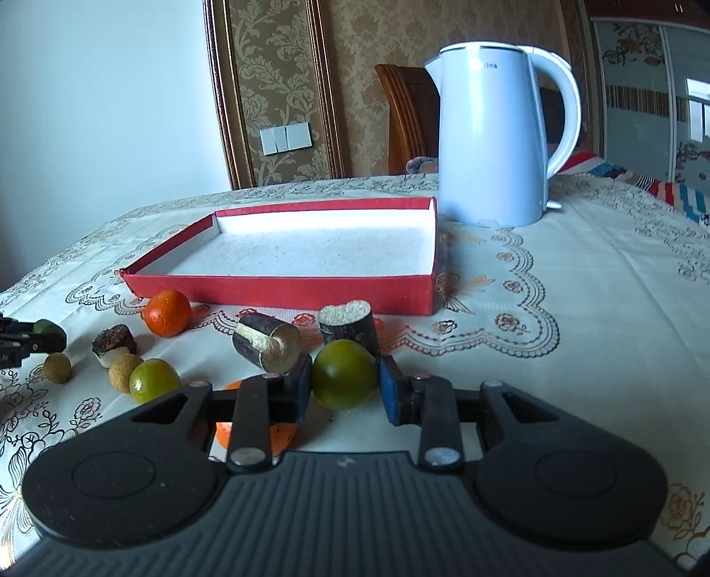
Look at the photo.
Query: What's the depth to pixel (610, 159), in cm? Leave out the unit.
Result: 237.8
Query: What's the depth to the green fruit at (345, 375), in cm? Leave out the unit.
Result: 13.0
Query: What's the depth to the red tray at (283, 289), in cm? Leave out the unit.
Result: 25.1
Query: What's the depth to pixel (427, 445), in cm? Leave out the unit.
Result: 6.1
Query: What's the depth to pixel (199, 184), in cm? Leave out the unit.
Result: 101.6
